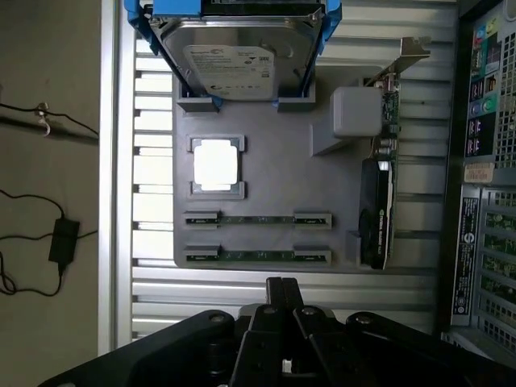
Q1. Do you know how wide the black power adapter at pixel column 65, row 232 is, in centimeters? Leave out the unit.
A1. 9.0

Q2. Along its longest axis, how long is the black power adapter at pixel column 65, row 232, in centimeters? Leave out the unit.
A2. 19.7

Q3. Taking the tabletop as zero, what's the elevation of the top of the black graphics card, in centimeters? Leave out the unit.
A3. 8.3

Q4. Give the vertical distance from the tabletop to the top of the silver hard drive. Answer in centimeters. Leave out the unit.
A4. 15.5

